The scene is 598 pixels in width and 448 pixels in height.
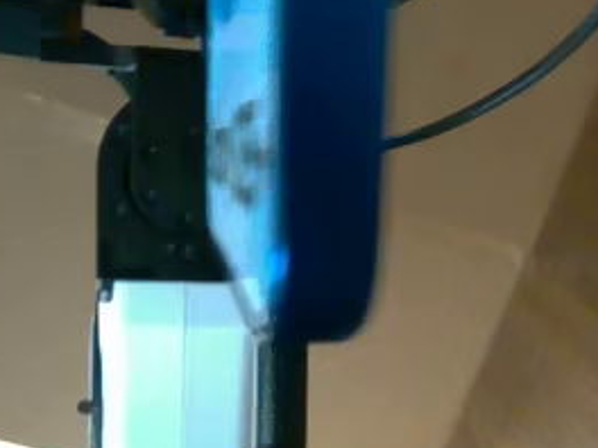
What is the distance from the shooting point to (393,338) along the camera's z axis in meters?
0.85

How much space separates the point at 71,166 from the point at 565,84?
0.53m

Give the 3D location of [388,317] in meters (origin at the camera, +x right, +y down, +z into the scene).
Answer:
(0.102, 0.107, 0.841)

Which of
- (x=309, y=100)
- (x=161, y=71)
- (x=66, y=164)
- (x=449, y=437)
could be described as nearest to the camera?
(x=309, y=100)

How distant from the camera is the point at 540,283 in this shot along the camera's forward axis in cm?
80.0

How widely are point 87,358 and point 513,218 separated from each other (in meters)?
0.49

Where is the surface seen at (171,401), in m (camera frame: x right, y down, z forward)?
(-0.044, 0.061, 0.251)

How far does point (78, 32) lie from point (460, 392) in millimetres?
732

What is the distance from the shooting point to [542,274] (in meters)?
0.80

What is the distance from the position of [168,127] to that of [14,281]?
61.0 centimetres

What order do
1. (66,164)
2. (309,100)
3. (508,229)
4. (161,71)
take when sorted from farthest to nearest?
(508,229) > (66,164) > (161,71) > (309,100)

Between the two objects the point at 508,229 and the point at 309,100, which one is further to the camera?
the point at 508,229

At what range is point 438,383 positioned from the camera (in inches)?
34.07

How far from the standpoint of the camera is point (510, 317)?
83.7 centimetres

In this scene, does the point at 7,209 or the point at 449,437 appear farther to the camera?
the point at 449,437

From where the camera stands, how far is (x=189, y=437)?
0.26 metres

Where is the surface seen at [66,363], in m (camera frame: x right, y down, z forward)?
(-0.254, 0.152, 0.797)

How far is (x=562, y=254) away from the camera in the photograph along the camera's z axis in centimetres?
77.3

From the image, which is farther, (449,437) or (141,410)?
(449,437)

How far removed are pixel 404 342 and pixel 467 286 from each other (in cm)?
9.8

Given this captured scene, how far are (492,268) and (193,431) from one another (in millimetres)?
628

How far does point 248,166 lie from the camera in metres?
0.06

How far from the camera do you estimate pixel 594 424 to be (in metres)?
0.65
